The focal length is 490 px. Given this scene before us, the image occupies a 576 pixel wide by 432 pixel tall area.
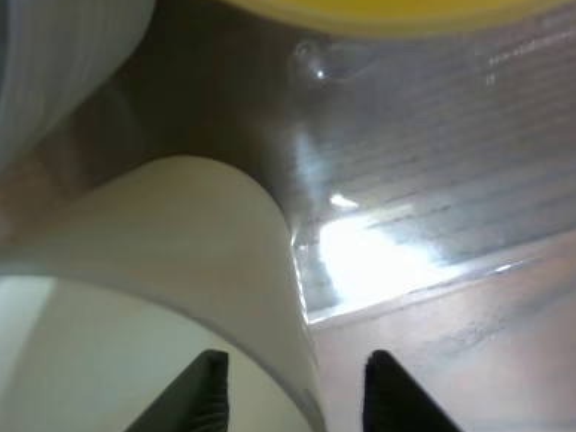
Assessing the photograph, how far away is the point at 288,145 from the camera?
13.9cm

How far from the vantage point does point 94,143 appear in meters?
0.140

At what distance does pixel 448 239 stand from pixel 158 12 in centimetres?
10.7

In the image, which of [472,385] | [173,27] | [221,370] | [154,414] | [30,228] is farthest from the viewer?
[472,385]

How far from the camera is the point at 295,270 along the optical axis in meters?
0.155

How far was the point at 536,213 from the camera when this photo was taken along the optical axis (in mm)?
147

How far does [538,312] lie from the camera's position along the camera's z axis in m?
0.162

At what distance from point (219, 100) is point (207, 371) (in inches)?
3.08

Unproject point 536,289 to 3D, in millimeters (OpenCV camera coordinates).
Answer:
(82, 24, 159)

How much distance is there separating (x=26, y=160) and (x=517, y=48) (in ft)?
0.469

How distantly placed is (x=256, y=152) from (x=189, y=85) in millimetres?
26

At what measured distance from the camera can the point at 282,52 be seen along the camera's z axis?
12.9 cm

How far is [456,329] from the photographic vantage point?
166 mm

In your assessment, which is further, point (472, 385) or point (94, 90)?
point (472, 385)

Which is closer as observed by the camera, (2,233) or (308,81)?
(308,81)

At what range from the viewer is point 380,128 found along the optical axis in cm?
13.7

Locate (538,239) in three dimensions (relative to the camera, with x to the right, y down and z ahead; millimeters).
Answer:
(78, 7, 151)

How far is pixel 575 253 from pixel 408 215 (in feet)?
0.184

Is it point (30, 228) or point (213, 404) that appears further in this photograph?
point (30, 228)

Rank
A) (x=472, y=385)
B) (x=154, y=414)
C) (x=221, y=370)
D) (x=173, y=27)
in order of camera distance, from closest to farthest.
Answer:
1. (x=154, y=414)
2. (x=221, y=370)
3. (x=173, y=27)
4. (x=472, y=385)

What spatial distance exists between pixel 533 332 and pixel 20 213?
0.173 meters

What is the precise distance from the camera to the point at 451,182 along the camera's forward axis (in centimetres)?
14.3

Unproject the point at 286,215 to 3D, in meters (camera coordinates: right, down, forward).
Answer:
(0.000, 0.000, 0.148)
